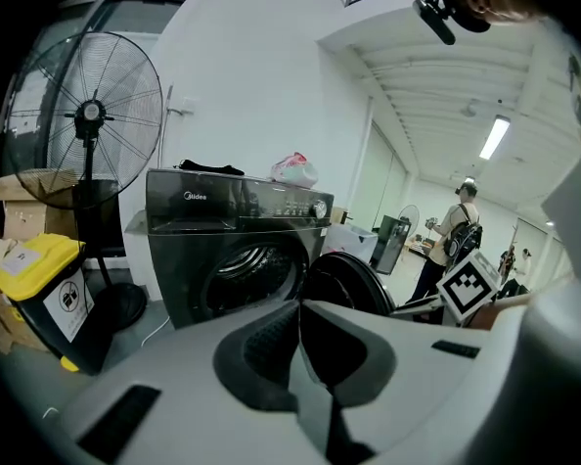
Looking at this photo, what's the depth of the dark front-loading washing machine at (228, 246) (centimetres)? Round it.
37 cm

Estimate the distance that separates the spot at (307, 128) and the dark front-loading washing machine at (228, 246). (Unit: centimetres) Round it.
132 cm

Determine whether the spot at (233, 242) is located at a distance greater than 20 cm from the camera. Answer yes or no.
Yes

